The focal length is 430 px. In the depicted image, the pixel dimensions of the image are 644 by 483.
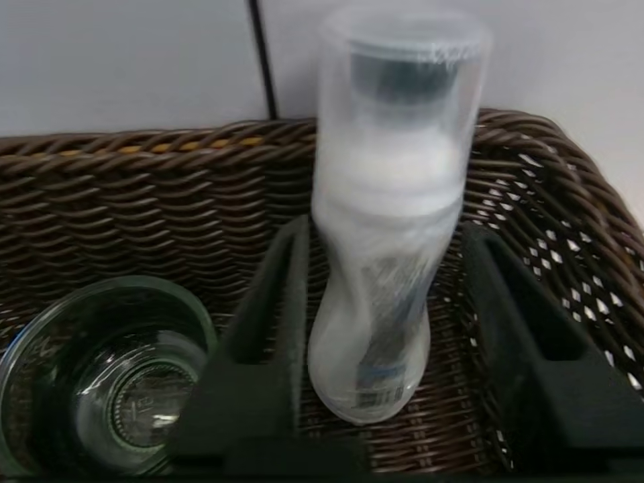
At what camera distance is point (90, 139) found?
0.16 metres

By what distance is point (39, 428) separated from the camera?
0.517 feet

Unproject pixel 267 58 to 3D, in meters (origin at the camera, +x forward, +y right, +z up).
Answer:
(0.141, -0.017, 0.059)

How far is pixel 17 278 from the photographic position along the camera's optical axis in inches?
7.84

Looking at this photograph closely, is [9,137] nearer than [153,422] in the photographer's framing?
Yes

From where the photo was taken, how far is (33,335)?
0.16 m

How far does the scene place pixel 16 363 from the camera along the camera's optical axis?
15.7cm

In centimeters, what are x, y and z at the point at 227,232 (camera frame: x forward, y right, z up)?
(18.6, -3.9, 0.4)

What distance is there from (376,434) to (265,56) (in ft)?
0.53

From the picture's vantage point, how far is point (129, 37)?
133mm

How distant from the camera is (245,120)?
0.16 metres

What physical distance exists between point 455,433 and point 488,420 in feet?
0.05

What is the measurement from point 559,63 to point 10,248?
22.4cm

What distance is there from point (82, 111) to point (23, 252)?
0.240ft

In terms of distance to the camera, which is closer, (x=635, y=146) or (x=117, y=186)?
(x=117, y=186)

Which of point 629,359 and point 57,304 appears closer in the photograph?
point 629,359

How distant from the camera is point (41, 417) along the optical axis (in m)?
0.16

